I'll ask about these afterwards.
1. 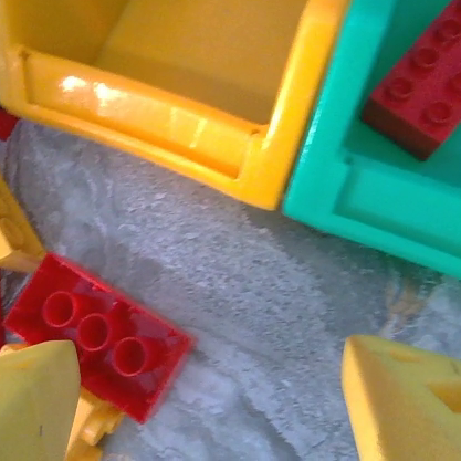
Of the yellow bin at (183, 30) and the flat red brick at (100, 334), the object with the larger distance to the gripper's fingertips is the yellow bin.
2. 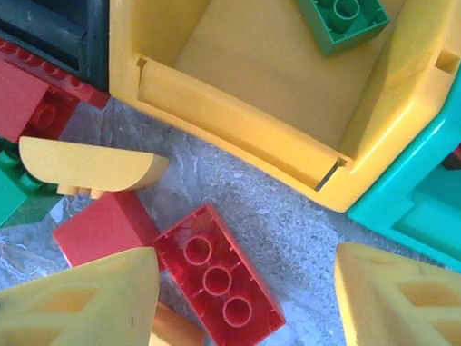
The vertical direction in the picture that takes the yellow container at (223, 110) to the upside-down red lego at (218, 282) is down.
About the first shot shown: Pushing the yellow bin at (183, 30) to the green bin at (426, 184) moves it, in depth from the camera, closer
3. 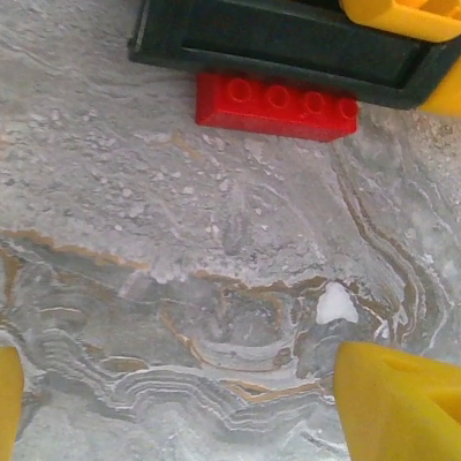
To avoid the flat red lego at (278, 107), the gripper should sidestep left.
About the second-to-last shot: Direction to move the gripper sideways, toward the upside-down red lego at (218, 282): left.
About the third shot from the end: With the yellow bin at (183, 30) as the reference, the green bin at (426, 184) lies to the right in the picture.
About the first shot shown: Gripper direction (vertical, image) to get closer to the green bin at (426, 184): up.
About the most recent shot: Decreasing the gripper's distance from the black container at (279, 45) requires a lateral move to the right.
